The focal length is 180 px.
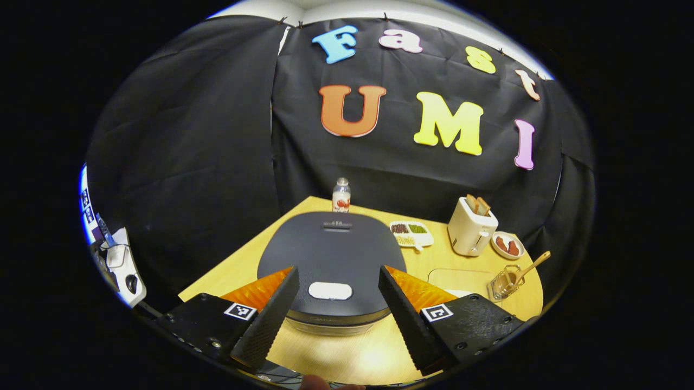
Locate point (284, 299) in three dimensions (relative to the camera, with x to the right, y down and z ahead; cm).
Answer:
(-4.5, 8.3, 9.7)

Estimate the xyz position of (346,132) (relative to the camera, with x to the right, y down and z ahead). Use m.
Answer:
(-0.004, -0.328, 0.734)

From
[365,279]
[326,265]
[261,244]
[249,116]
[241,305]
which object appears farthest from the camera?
[249,116]

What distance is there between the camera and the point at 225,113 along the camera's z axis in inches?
21.01

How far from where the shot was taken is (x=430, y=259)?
44.9 centimetres

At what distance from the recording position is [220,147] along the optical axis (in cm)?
58.6

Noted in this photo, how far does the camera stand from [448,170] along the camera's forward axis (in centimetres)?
66.6

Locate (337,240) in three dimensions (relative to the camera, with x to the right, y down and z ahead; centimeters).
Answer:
(-1.5, 7.9, 26.4)

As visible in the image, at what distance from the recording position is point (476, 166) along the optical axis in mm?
614

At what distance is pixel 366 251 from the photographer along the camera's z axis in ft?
0.796

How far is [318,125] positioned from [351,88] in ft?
0.846

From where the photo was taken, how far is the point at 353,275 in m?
0.193

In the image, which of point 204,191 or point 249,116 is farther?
point 249,116

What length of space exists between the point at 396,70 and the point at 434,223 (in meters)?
0.796

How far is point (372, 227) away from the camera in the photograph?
30.9 cm

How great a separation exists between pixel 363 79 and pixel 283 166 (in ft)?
2.105

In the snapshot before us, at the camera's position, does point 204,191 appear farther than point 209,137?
Yes

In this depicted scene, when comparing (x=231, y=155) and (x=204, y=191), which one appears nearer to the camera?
(x=204, y=191)

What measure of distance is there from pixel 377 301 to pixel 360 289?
26 mm

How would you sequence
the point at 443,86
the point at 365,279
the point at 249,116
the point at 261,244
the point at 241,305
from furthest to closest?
the point at 249,116 > the point at 443,86 > the point at 261,244 > the point at 365,279 > the point at 241,305

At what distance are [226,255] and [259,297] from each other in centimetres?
93.4

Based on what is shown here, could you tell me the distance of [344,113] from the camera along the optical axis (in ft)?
2.298

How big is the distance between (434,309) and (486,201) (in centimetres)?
85.7
